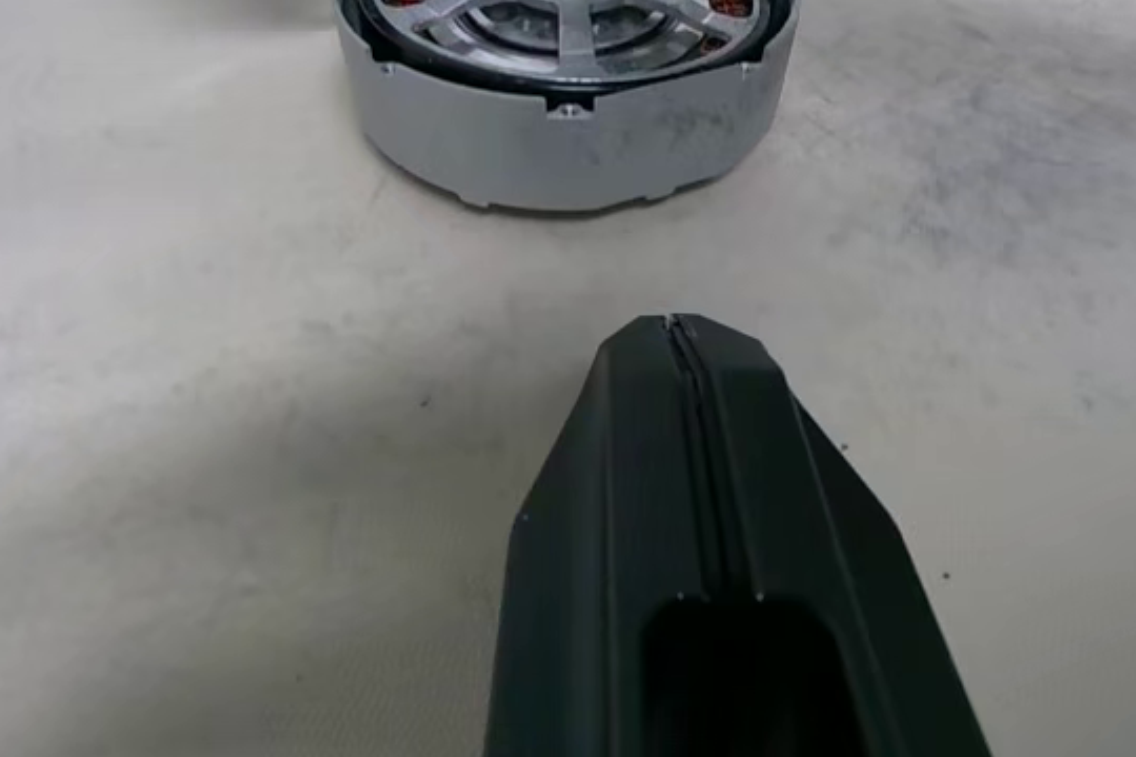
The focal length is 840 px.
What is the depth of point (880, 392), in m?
0.135
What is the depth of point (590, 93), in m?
0.144
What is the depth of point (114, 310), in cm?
14.2
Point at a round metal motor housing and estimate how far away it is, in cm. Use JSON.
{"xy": [554, 133], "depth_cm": 14.4}
